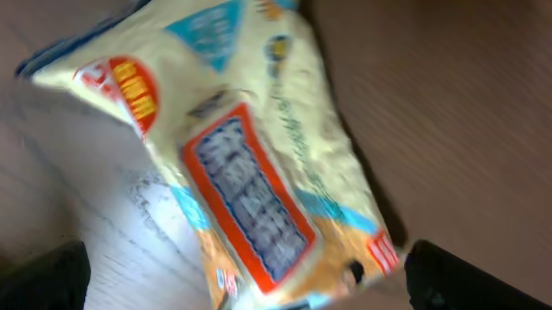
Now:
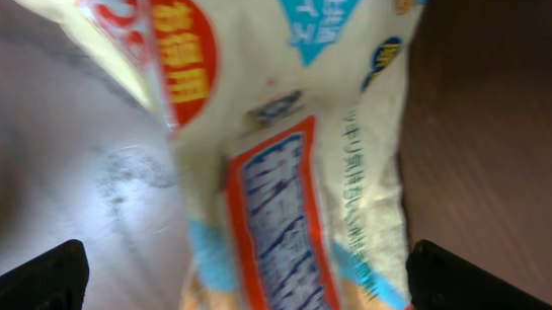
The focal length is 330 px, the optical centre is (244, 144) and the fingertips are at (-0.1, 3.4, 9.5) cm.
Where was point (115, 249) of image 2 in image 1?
[154, 241]
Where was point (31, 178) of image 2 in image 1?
[78, 201]
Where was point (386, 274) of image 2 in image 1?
[353, 206]
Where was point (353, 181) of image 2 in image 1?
[300, 141]
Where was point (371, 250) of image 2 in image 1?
[334, 190]
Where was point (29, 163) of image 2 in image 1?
[74, 190]
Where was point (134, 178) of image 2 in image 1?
[150, 183]
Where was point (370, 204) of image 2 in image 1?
[320, 154]
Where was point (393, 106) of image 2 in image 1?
[311, 78]
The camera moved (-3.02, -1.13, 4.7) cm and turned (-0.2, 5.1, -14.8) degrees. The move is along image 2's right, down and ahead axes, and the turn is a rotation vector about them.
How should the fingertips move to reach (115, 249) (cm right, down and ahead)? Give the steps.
In image 1: (154, 241)
Lens distortion: small
Without the rotation = (154, 241) rotated by (0.2, -5.1, 14.8) degrees = (99, 212)
Shift in y = 212 - 249 = -37 px
Pixels from centre = 212 - 144 = 68 px
Depth = (focal length · move down - pixels from centre · move ahead) / shift = (330 · (-1.13) - 68 · 4.7) / (-37) = (-372.9 - 319.6) / (-37) = -692.5 / (-37) = 18.7 cm
Right of the camera = (x - centre x) · depth / focal length = (115 - 244) · 18.7 / 330 = -7.3 cm
Down from the camera = (y - centre y) · depth / focal length = (249 - 144) · 18.7 / 330 = 6.0 cm
Offset = (right, down, depth) - fingertips = (-7.3, 6.0, 18.7) - (-0.1, 3.4, 9.5) = (-7.2, 2.6, 9.2) cm
If I closed now, would that point be between the fingertips? no
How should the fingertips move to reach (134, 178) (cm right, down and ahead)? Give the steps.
In image 1: (150, 183)
Lens distortion: small
Without the rotation = (150, 183) rotated by (0.2, -5.1, 14.8) degrees = (111, 153)
Shift in y = 153 - 178 = -25 px
Pixels from centre = 153 - 144 = 9 px
Depth = (focal length · move down - pixels from centre · move ahead) / shift = (330 · (-1.13) - 9 · 4.7) / (-25) = (-372.9 - 42.3) / (-25) = -415.2 / (-25) = 16.6 cm
Right of the camera = (x - centre x) · depth / focal length = (134 - 244) · 16.6 / 330 = -5.5 cm
Down from the camera = (y - centre y) · depth / focal length = (178 - 144) · 16.6 / 330 = 1.7 cm
Offset = (right, down, depth) - fingertips = (-5.5, 1.7, 16.6) - (-0.1, 3.4, 9.5) = (-5.4, -1.7, 7.1) cm
If I closed now, would that point be between the fingertips? no
